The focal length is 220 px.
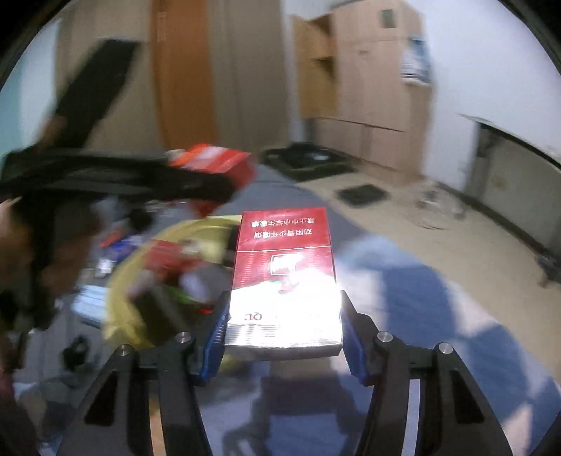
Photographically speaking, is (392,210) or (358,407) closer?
(358,407)

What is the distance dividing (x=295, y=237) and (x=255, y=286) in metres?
0.04

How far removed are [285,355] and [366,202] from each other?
60.72 inches

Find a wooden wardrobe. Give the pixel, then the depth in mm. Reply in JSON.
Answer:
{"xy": [372, 105], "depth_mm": 1554}

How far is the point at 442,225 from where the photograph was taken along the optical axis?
4.048 feet

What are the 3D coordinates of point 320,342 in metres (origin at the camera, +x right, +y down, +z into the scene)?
(0.017, 0.047, 0.091)

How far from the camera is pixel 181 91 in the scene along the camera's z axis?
1.44m

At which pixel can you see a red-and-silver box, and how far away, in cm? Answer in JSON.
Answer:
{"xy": [284, 267], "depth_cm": 11.8}

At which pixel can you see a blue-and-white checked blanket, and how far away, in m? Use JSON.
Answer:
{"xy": [414, 302], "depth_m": 0.245}

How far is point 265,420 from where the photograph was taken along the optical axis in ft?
0.55

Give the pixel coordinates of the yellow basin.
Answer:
(196, 225)

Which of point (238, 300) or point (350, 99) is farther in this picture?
point (350, 99)

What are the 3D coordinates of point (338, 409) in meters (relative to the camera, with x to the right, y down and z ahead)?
(0.055, 0.167, 0.164)

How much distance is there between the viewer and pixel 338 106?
6.130 feet

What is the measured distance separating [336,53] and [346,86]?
0.40 m

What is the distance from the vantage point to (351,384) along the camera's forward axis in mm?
184

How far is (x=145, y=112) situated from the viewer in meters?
1.34

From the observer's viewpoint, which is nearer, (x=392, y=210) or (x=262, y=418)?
(x=262, y=418)

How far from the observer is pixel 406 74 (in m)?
1.13

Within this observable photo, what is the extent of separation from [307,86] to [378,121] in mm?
975

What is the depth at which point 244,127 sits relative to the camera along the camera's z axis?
2038 millimetres
